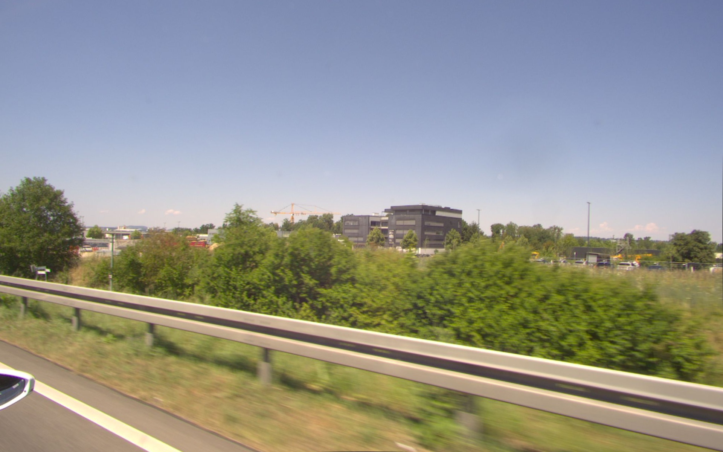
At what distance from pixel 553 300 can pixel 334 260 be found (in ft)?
28.9

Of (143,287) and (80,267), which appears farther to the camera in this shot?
(80,267)

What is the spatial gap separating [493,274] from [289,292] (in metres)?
9.18

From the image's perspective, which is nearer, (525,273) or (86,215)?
(525,273)

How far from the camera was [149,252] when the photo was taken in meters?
23.2

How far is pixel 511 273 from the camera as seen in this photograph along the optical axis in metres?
12.7

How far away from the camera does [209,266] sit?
20671 mm

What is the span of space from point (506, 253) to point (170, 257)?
65.7ft

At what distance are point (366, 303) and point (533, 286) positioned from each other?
6661 millimetres

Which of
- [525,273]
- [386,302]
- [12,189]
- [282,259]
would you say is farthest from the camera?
[12,189]

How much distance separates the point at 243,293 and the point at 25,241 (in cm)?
2351

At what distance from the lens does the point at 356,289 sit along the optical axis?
15.7m

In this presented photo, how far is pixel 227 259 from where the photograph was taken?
751 inches

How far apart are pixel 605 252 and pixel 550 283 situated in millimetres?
82138

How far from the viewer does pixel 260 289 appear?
70.9 feet

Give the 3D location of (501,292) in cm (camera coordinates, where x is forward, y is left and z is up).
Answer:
(1266, -478, -196)

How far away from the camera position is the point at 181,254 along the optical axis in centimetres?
2387

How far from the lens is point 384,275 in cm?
1521

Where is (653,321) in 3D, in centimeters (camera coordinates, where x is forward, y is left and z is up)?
(1061, -836, -245)

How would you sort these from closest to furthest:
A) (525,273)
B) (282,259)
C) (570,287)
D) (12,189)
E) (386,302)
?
(570,287), (525,273), (386,302), (282,259), (12,189)

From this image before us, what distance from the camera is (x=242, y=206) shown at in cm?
2046

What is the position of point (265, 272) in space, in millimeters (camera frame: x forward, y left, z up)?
(17603, 4585, -1807)

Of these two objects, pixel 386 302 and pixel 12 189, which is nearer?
pixel 386 302
